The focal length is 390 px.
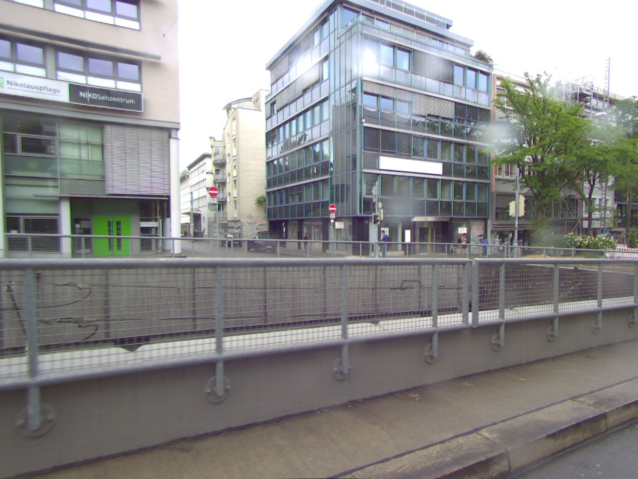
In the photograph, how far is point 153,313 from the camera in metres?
9.91

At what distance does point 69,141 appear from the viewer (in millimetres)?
19504

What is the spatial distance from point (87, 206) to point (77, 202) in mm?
460

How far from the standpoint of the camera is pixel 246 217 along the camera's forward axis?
5416 centimetres

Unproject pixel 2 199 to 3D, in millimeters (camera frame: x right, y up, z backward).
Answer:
(-14342, 1721, -18157)

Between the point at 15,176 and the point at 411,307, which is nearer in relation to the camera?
the point at 411,307

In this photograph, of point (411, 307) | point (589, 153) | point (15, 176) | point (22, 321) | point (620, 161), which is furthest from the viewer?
point (620, 161)

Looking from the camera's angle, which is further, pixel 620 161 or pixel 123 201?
pixel 620 161

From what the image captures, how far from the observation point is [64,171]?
19.4m

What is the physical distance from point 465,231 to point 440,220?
2968 mm

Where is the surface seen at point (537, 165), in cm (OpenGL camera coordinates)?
(1591, 517, -2824)

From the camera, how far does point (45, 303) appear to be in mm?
8828

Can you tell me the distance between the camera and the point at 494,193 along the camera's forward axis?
117ft

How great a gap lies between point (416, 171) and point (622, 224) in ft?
85.7

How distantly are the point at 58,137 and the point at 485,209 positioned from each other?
104 feet

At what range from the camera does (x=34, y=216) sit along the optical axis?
1877cm

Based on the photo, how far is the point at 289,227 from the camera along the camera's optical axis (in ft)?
132

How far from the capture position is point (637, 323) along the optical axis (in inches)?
228

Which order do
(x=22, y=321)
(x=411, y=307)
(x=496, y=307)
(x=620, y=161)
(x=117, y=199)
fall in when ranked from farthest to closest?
(x=620, y=161) > (x=117, y=199) > (x=411, y=307) > (x=22, y=321) > (x=496, y=307)

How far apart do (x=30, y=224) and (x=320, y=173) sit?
781 inches

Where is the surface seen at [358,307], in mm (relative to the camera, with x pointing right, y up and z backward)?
(1305, -2156, -12933)

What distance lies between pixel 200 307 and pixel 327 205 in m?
17.2

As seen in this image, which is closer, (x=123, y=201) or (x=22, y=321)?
(x=22, y=321)
